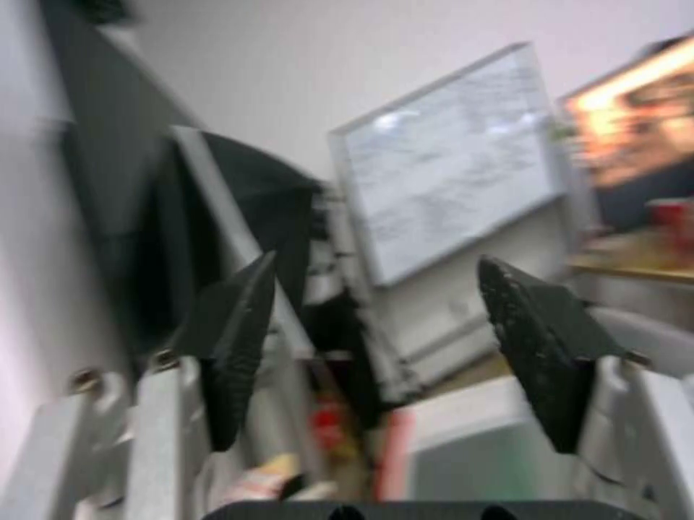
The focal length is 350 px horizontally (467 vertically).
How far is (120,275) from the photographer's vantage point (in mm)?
725

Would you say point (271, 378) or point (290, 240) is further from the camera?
point (271, 378)

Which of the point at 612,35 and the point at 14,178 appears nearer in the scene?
the point at 14,178

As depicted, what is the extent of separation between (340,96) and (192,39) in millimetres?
1042

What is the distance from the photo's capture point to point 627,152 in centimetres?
104.9

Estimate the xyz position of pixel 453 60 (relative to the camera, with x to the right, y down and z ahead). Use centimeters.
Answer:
(73.4, -106.6, 247.3)

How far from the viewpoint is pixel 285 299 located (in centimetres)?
118.4

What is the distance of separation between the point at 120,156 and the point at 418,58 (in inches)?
84.37

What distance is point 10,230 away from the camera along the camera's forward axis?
25.73 inches

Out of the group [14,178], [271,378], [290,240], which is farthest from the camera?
[271,378]

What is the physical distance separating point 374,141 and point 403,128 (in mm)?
204

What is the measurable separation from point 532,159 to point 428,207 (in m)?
0.806

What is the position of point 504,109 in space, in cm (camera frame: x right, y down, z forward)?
(107.9, -79.5, 244.3)

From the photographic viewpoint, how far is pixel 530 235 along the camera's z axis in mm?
2709

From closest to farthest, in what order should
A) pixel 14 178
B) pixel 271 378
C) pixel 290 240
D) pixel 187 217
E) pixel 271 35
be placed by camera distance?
1. pixel 14 178
2. pixel 187 217
3. pixel 290 240
4. pixel 271 378
5. pixel 271 35

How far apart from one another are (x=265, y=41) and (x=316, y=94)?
43.9cm

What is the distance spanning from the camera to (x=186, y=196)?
101.4 cm

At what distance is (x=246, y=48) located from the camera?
2392mm

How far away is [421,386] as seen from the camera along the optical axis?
8.731ft

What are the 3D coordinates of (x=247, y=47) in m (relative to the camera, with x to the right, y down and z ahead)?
(-0.702, -1.101, 2.392)

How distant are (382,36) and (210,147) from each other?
174.9 cm

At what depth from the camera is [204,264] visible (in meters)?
1.027

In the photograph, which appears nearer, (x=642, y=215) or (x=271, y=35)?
(x=642, y=215)
